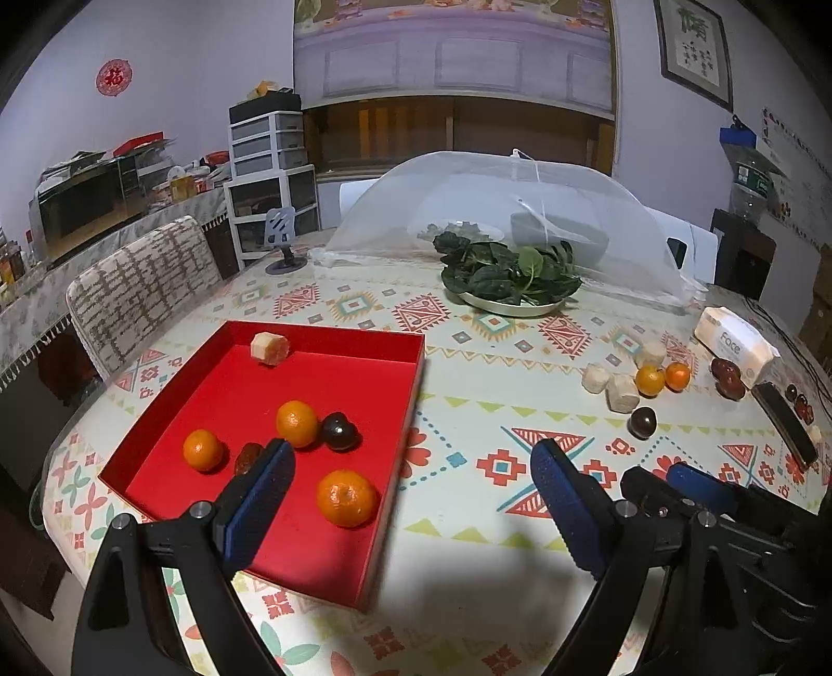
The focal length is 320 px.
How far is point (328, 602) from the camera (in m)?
0.125
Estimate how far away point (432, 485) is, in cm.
21.2
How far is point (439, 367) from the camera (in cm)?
31.6
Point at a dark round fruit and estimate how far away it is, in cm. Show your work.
Location: (339, 432)
Endpoints: (324, 418), (352, 448)
Size in pixels = √((352 - 324)² + (448 - 418)²) = 41 px
Actual size ≈ 3.0 cm
Depth = focal length × actual size / size in pixels = 320 × 3.0 / 41 = 23.4 cm
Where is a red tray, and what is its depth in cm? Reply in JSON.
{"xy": [362, 374], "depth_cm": 30.4}
